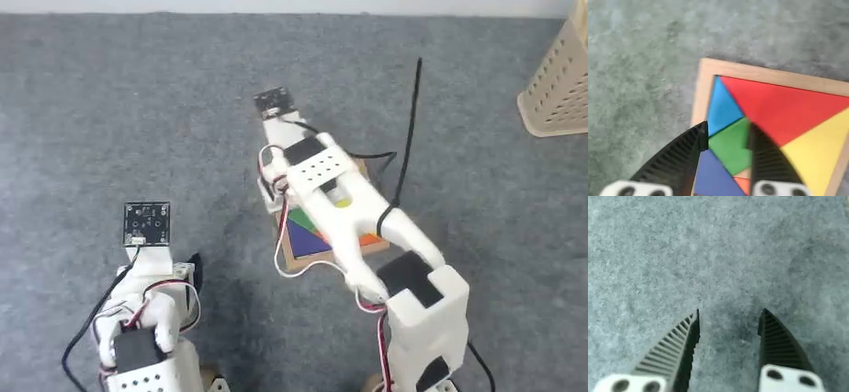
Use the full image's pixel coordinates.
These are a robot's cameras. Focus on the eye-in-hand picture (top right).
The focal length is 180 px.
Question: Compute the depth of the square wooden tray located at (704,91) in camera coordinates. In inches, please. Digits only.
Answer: 5.2

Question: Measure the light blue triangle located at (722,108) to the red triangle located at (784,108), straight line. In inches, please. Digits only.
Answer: 1.7

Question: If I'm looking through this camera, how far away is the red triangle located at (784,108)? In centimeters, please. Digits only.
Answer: 13.0

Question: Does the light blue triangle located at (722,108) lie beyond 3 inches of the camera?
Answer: Yep.

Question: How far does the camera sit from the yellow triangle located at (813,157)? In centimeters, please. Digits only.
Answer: 13.6

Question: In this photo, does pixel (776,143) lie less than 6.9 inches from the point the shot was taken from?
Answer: Yep.

